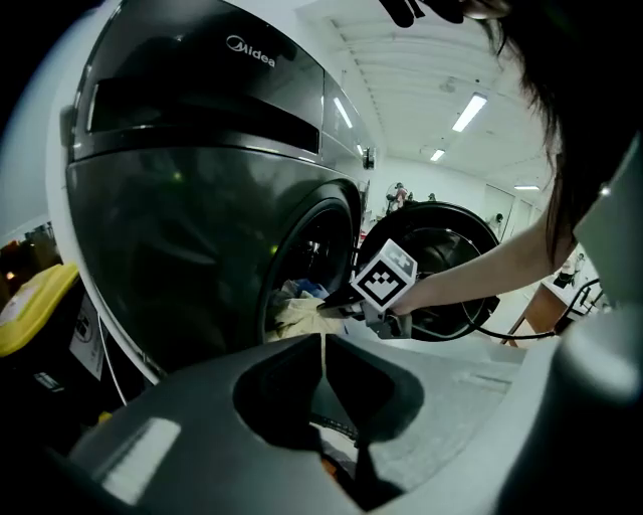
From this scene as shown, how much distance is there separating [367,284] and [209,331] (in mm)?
194

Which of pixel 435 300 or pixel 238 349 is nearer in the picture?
pixel 238 349

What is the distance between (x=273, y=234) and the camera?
14.5 centimetres

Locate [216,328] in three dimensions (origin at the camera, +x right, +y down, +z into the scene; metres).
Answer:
(-0.098, 0.062, 0.115)

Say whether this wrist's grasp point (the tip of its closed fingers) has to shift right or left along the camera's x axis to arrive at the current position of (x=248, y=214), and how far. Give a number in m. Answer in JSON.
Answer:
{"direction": "left", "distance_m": 0.067}

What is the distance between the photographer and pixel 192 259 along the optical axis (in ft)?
0.270

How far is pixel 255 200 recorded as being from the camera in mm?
110

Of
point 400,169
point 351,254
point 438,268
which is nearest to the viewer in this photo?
point 438,268

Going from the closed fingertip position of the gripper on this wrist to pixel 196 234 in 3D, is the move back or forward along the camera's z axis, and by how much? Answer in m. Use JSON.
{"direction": "back", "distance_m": 0.030}

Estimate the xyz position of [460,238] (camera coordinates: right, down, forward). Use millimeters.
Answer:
(346, -55, 303)

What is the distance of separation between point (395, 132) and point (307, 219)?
485.0 centimetres

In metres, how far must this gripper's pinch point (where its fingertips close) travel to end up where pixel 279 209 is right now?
0.118

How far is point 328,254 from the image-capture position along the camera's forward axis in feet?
1.736

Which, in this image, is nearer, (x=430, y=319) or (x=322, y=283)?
(x=430, y=319)

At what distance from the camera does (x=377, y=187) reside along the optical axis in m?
4.807

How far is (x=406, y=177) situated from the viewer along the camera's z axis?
4424mm

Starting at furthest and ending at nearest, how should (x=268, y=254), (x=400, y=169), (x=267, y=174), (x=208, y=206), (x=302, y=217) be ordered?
(x=400, y=169) > (x=302, y=217) > (x=268, y=254) > (x=267, y=174) > (x=208, y=206)

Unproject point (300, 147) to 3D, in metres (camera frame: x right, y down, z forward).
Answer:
(-0.022, -0.112, 0.129)

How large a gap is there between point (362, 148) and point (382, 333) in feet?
1.277

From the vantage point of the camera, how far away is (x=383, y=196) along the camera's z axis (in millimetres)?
4776

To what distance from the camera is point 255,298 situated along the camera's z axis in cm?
15.2

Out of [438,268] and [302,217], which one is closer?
[302,217]

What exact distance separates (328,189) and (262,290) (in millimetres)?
161

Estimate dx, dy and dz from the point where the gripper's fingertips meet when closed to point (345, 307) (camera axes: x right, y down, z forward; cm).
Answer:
(3.1, 3.0, 15.3)

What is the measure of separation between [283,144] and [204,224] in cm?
9.3

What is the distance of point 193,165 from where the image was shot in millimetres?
63

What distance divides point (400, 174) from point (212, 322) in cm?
597.0
